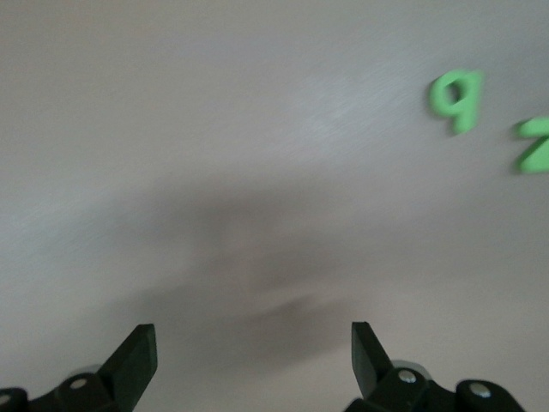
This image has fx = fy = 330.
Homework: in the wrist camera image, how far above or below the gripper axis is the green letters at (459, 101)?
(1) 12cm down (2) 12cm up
(2) 12cm up
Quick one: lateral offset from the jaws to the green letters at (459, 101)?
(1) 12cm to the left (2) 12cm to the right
(2) 12cm to the right
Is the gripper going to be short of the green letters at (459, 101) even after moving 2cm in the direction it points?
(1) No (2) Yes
(2) Yes
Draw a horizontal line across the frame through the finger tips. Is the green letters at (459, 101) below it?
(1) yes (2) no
(2) no
